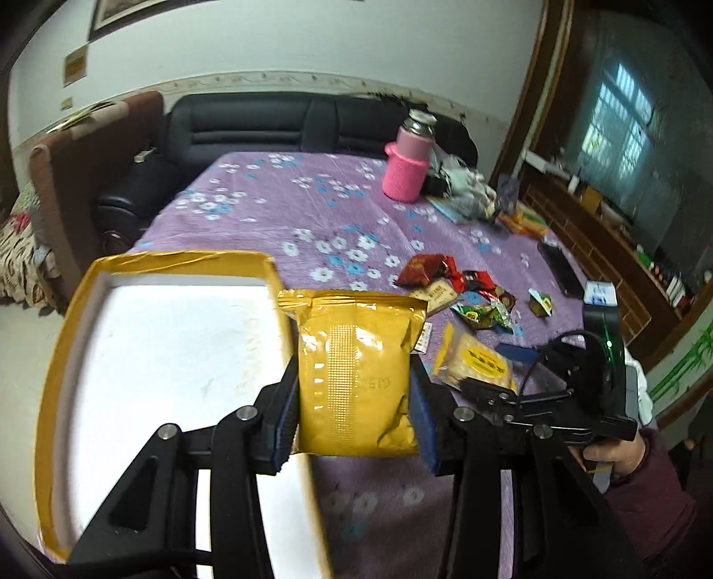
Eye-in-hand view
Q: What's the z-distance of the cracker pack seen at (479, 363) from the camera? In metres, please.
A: approximately 0.246 metres
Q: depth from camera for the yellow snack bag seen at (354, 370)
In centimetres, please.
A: approximately 9.4 centimetres
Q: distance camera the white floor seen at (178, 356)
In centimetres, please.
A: approximately 20.7 centimetres
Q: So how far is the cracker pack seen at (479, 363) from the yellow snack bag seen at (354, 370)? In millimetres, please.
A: approximately 201 millimetres
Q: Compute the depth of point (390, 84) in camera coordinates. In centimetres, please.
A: approximately 125.9 centimetres
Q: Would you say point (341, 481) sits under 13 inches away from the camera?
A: yes
